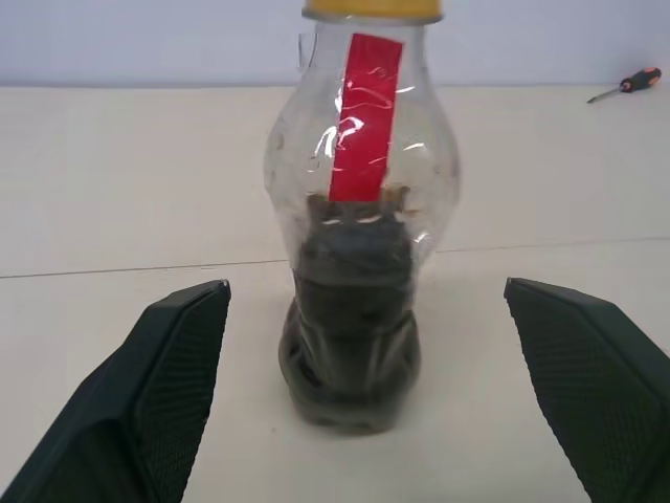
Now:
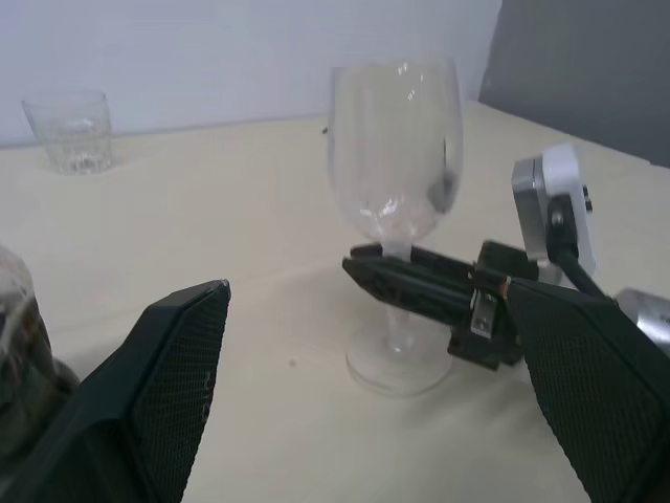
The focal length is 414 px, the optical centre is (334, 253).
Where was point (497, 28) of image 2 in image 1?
out of view
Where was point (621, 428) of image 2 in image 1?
on the gripper
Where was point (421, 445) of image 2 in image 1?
out of view
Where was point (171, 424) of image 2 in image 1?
on the gripper
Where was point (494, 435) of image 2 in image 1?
out of view
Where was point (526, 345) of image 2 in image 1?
on the gripper
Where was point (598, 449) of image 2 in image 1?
on the gripper
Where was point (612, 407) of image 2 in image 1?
on the gripper
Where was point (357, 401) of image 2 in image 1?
out of view
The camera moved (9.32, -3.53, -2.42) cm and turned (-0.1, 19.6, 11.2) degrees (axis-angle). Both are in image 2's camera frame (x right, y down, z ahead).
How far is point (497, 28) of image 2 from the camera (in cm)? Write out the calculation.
Match in image 1: out of view, so can't triangulate
Estimated depth ≈ 84.4 cm
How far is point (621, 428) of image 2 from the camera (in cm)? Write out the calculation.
Match in image 1: it moves with the camera, so can't triangulate
Estimated depth ≈ 6.4 cm
